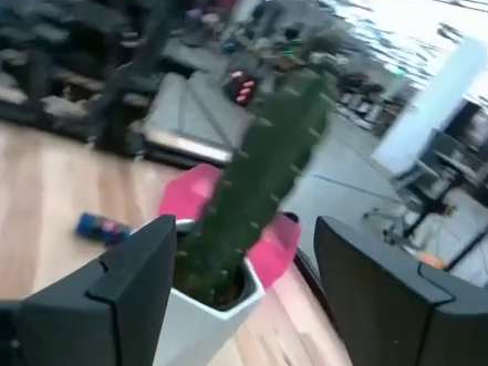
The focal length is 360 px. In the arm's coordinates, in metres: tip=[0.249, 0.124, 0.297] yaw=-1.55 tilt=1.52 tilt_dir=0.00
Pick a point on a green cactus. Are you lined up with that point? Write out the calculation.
Green cactus: at (284, 133)
Where the gripper would land if lowered straight down: below the picture
Gap right in the picture ≈ 0.060 m
Gap up in the picture ≈ 0.200 m
Picture right, in the arm's axes = (cos(yaw), sin(yaw)) = (cos(-1.55), sin(-1.55)) = (0.021, -1.000)
Picture up, in the arm's axes = (-sin(yaw), cos(yaw)) = (1.000, 0.021)
Move = gap right · picture right + gap up · picture up = 0.060 · (0.021, -1.000) + 0.200 · (1.000, 0.021) = (0.201, -0.056) m
Target = tip + move = (0.249, 0.124) + (0.201, -0.056) = (0.450, 0.068) m
Distance to move = √(0.201² + (-0.056)²) = 0.209 m
Lined up (within 0.02 m)? 0.209 ≥ 0.02, so no
